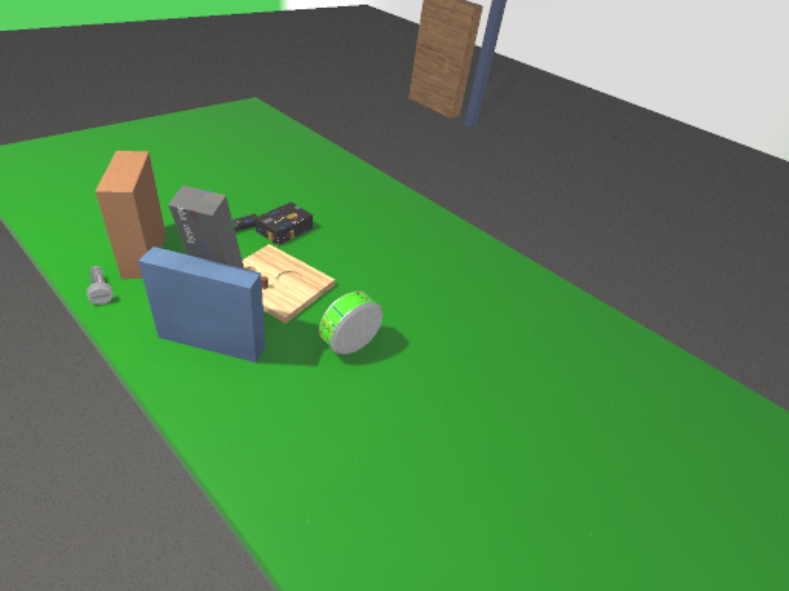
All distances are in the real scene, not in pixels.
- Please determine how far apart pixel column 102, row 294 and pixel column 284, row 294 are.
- About 9.6 inches
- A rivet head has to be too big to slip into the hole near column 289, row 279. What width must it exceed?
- About 1.5 inches
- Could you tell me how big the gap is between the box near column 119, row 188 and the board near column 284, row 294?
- About 3.6 inches
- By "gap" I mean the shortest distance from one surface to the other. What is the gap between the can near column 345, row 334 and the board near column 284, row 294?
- About 2.7 inches
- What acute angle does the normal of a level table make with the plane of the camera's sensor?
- About 41°
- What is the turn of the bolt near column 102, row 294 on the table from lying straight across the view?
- About 61°
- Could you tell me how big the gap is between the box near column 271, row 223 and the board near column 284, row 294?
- About 0.7 inches
